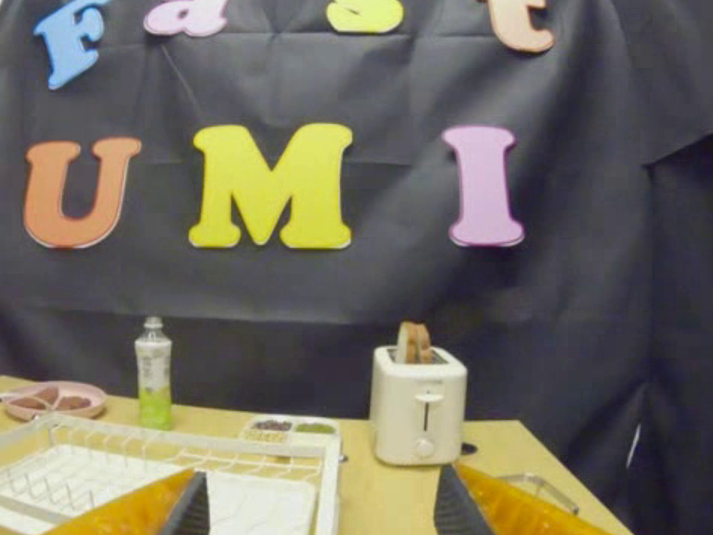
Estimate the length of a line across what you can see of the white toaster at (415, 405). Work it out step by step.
True size: about 13.2 cm
Edge pixels: (370, 404), (464, 408)
Apparent size = sqrt((464 - 370)^2 + (408 - 404)^2) = 94 px
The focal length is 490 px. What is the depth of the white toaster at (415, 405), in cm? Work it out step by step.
Depth = focal length * true size / apparent size = 490 * 13.2 / 94 = 68.8 cm
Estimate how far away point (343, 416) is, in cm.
98.5
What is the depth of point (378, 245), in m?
0.988
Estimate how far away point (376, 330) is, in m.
0.988
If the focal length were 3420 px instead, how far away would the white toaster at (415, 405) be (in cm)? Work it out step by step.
Depth = focal length * true size / apparent size = 3420 * 13.2 / 94 = 480.3 cm
